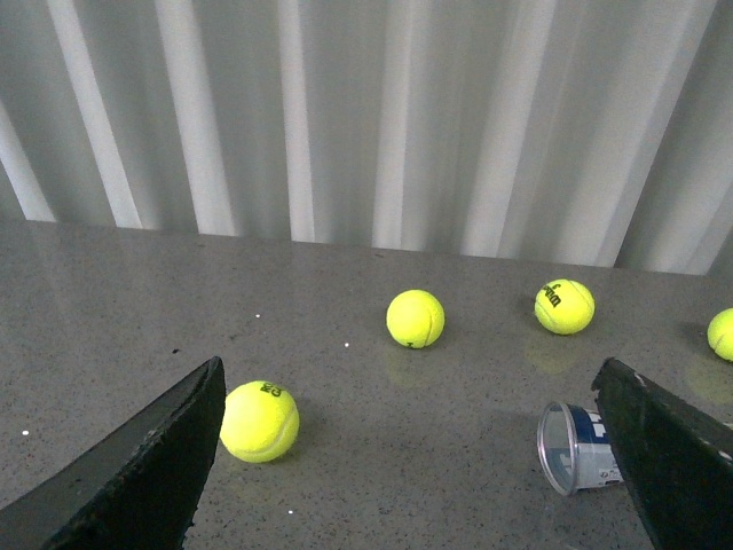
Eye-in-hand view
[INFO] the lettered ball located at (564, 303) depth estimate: 53.9 centimetres
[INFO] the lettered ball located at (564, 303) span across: 6.8 centimetres
